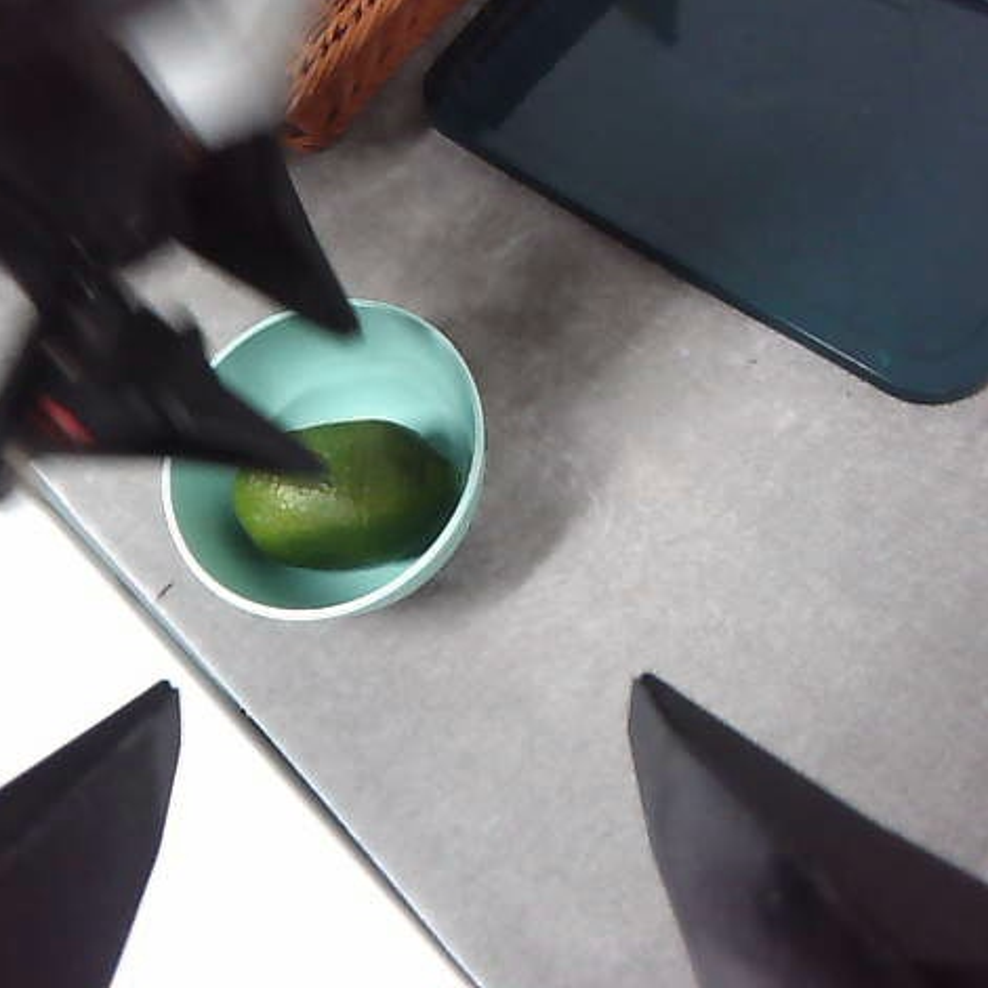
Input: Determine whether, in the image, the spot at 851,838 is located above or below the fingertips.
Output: Below
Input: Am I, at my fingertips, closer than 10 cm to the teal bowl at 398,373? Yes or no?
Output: No
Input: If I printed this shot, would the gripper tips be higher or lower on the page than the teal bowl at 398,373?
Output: Lower
